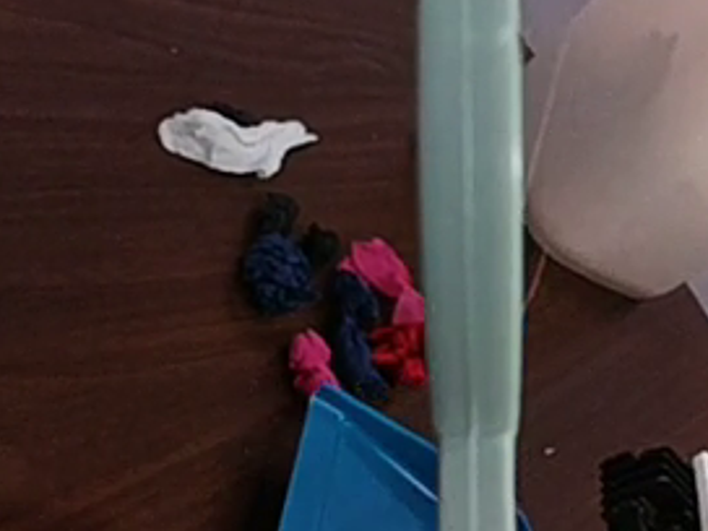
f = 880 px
Prompt: Give the depth of the point at (243, 420) relative to the camera. Measure in cm.
Response: approximately 35.7 cm

Prompt: Estimate the distance between the camera and the point at (95, 147). Measure in cm.
Response: approximately 38.2 cm

Prompt: At what distance from the camera does the point at (675, 24) appear? Measure in cm.
Response: approximately 53.9 cm

Prompt: Can you tell me whether the point at (670, 342) or the point at (108, 415) is closer to the camera?
Response: the point at (108, 415)

Prompt: Report the depth value at the point at (586, 441). Measure in cm.
Response: approximately 51.7 cm

Prompt: What's the depth to the point at (290, 300)? Measure in cm.
Response: approximately 40.1 cm

